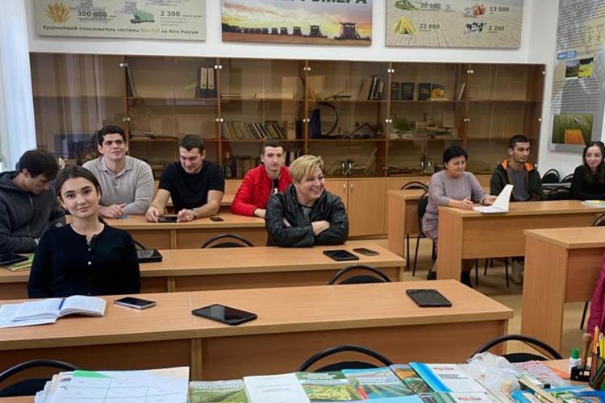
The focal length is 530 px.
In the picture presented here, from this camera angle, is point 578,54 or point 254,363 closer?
point 254,363

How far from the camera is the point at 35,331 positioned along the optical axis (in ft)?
6.49

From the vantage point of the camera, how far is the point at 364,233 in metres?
6.88

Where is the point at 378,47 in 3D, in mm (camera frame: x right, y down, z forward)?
(1007, -2029, 6941)

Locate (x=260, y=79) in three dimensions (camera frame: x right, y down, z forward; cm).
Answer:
(-53, -153, 658)

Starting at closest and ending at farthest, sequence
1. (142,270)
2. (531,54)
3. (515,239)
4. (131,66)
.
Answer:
(142,270)
(515,239)
(131,66)
(531,54)

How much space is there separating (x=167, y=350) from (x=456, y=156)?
3572 millimetres

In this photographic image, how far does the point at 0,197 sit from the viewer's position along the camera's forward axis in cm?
307

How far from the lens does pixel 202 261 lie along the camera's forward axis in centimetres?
303

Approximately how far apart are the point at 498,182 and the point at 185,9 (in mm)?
4080

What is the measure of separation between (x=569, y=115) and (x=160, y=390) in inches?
269

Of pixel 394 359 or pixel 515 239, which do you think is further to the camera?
pixel 515 239

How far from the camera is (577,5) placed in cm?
662

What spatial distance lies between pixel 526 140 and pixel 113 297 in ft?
14.0

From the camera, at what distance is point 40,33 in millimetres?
5945

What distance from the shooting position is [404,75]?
691 centimetres

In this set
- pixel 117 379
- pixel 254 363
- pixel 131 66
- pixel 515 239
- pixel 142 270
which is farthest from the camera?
pixel 131 66

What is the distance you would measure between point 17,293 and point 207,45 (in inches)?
172

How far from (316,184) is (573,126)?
4959mm

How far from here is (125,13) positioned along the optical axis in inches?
240

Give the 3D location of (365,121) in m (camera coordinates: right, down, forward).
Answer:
(0.84, -1.07, 6.98)

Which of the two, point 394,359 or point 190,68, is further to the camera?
point 190,68

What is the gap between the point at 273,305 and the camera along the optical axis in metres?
2.31
